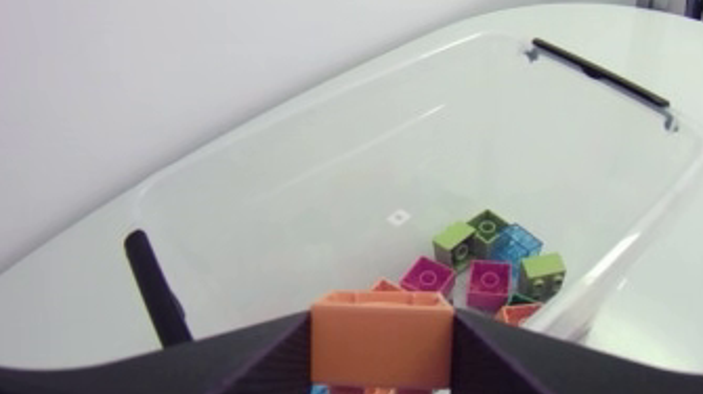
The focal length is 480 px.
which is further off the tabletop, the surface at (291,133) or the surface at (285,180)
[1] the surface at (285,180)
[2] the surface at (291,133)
2
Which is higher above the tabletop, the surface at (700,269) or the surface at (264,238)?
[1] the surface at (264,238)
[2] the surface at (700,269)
1
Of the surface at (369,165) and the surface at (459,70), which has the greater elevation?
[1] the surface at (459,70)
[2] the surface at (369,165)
1
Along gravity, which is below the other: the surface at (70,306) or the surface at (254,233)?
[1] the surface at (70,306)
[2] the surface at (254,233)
1
